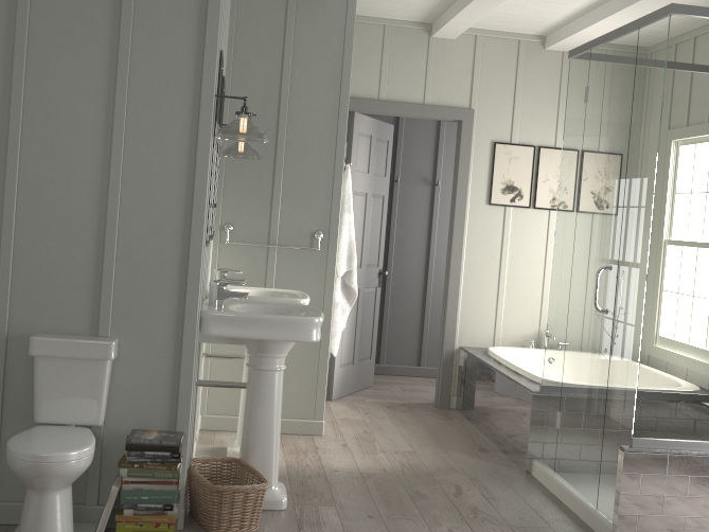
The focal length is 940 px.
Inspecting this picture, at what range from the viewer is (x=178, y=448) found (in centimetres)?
371

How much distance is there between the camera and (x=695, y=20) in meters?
3.96

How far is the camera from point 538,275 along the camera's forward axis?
6.93m

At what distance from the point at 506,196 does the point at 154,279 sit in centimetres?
362

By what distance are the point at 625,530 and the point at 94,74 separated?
2.92 metres

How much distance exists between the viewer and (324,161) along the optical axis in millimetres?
5653

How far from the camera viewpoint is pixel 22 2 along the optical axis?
3690 mm

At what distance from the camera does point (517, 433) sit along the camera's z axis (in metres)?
5.43

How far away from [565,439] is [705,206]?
1.46m

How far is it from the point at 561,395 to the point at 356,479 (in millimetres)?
1155

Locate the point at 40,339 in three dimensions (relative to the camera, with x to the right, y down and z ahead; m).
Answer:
(-1.22, 0.29, 3.66)

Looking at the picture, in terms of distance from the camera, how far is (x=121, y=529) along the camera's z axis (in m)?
3.68

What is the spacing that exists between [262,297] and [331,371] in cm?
209

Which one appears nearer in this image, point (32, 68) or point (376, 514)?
point (32, 68)

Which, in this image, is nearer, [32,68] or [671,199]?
[32,68]

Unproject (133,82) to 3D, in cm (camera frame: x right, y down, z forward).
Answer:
(-89, -74, 377)

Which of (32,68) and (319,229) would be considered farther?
(319,229)

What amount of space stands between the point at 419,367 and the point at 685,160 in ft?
14.7

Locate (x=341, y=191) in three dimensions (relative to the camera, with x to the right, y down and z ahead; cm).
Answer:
(-8, -45, 567)

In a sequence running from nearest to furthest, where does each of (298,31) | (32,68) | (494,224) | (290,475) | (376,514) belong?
(32,68)
(376,514)
(290,475)
(298,31)
(494,224)

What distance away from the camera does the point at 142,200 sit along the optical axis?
381 cm

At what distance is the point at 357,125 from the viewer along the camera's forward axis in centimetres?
678

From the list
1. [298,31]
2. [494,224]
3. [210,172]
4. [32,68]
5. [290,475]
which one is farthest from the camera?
[494,224]
